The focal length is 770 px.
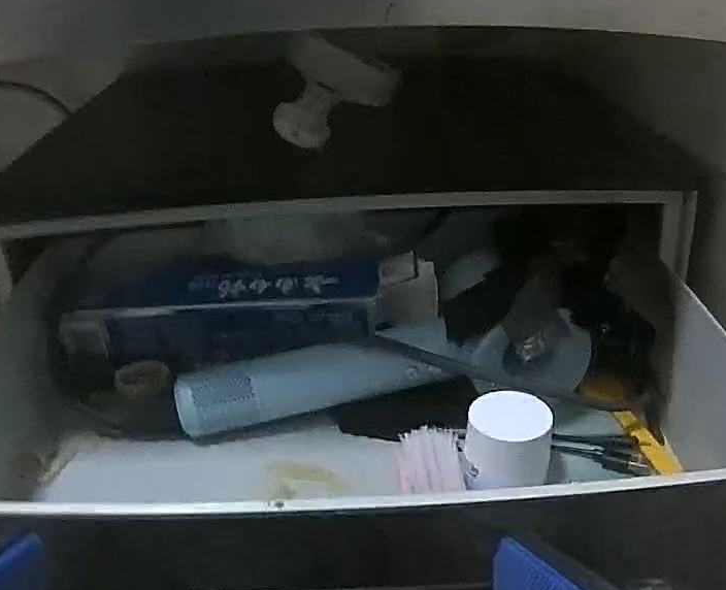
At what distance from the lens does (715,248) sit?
18.26 inches

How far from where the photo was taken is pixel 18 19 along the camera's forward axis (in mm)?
305

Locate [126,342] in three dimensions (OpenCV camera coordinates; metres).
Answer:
(-0.157, 0.031, 0.496)

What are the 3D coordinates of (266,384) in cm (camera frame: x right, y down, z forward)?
(-5.7, 5.3, 45.0)

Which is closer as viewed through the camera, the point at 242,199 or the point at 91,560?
the point at 91,560

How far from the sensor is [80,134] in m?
0.580

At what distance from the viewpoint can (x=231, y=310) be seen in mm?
482

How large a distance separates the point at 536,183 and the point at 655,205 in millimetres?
85

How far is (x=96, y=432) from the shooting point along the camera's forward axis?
46.4 cm

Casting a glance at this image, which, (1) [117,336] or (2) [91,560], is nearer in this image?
(2) [91,560]

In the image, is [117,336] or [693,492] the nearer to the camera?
[693,492]

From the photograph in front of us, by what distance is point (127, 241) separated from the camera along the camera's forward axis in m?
0.506

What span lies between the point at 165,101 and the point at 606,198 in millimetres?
405

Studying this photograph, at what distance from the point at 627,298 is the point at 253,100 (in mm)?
368

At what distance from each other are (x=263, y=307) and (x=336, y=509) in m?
0.281

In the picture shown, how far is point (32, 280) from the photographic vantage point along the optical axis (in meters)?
0.463

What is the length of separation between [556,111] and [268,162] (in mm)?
238

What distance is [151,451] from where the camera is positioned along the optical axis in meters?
0.450

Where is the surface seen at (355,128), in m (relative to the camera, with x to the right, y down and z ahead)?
(-0.004, -0.117, 0.532)

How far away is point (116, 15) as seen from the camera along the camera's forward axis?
12.22 inches

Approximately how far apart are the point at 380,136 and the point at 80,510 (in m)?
0.365
